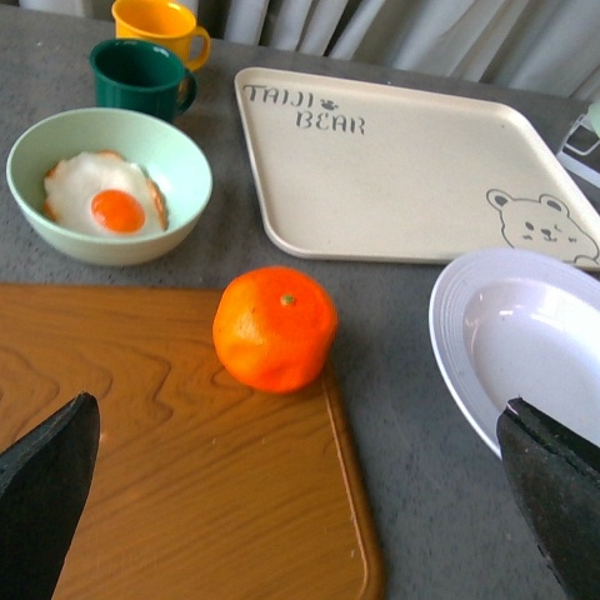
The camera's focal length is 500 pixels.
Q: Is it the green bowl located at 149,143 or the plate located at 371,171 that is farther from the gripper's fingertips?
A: the plate
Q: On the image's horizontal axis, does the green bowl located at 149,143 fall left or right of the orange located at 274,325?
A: left
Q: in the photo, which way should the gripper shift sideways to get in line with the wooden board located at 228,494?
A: left
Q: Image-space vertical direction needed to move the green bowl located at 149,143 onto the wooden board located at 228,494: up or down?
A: down
